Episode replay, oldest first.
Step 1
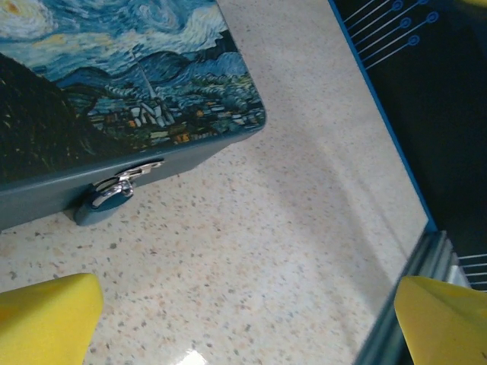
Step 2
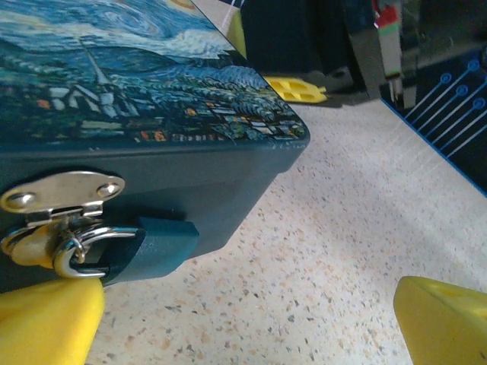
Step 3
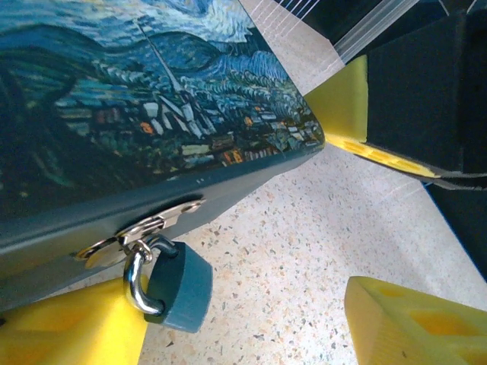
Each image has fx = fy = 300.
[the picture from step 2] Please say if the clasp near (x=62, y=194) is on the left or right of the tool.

left

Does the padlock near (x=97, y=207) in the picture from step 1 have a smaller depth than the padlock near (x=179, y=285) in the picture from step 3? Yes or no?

no

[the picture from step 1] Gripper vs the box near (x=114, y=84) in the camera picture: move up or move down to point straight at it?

up

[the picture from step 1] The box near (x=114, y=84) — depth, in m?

0.114 meters

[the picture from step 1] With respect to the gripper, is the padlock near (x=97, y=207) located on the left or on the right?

left

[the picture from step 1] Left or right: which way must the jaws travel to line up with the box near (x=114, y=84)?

left

